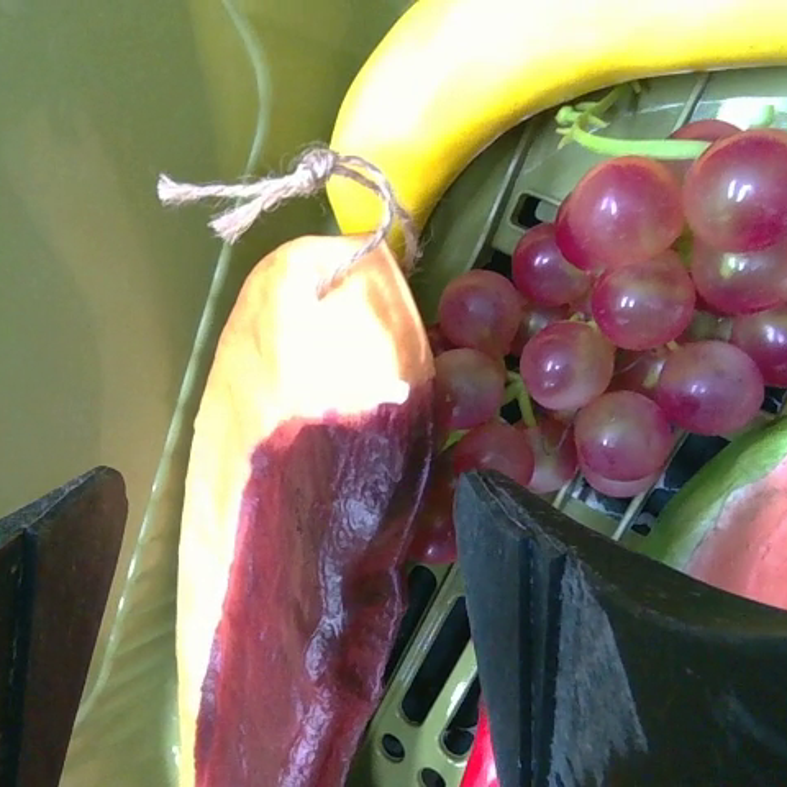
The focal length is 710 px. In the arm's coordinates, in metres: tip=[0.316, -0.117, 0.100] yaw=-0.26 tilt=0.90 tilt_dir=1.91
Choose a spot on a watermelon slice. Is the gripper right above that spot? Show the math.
Watermelon slice: pixel (777, 525)
Going straight down, the gripper lands at: (300, 477)
Error right in the image ≈ 0.087 m
Error up in the image ≈ -0.003 m
Image right, in the arm's axes = (cos(yaw), sin(yaw)) = (cos(-0.26), sin(-0.26)) = (0.966, -0.257)
Image up, in the arm's axes = (-sin(yaw), cos(yaw)) = (0.257, 0.966)
Move = error right · image right + error up · image up = 0.087 · (0.966, -0.257) + (-0.003) · (0.257, 0.966) = (0.083, -0.025) m
Goal = tip + move = (0.316, -0.117) + (0.083, -0.025) = (0.399, -0.142) m
Length of the move = √(0.083² + (-0.025)²) = 0.087 m
Lined up (within 0.02 m)? 0.087 ≥ 0.02, so no
